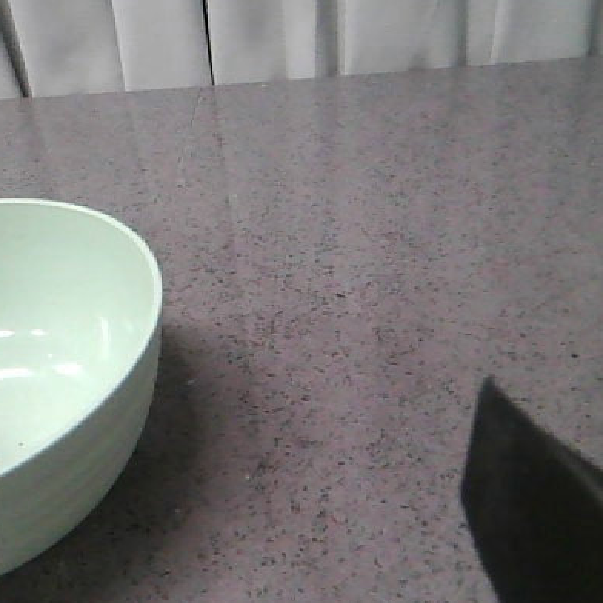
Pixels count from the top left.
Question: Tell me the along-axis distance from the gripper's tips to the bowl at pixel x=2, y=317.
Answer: 272 mm

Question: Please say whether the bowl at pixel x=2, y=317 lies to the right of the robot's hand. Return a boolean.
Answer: false

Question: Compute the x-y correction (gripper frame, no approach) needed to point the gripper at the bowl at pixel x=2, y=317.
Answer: left 115 mm, down 100 mm

